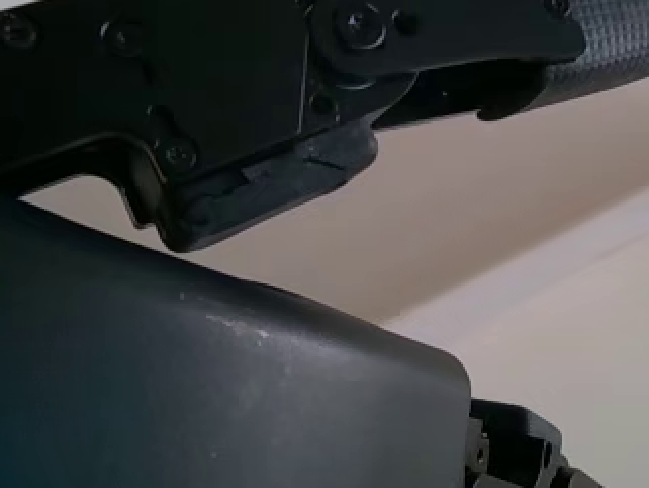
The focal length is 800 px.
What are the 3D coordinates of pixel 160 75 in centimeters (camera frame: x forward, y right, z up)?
(7.8, -1.6, 1.6)

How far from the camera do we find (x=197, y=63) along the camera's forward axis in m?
0.080

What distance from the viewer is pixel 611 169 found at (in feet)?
2.013

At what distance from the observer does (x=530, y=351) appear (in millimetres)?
648

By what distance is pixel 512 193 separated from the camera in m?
0.618

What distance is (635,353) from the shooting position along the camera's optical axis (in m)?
0.645

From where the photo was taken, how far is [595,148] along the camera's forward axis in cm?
61.3

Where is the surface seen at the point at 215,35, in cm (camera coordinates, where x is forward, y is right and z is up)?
(8.0, -1.1, 2.1)

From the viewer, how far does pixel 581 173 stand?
0.614 metres

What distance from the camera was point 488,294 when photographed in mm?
535

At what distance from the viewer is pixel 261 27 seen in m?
0.082

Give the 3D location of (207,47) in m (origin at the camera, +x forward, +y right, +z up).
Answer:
(0.080, -0.012, 0.020)
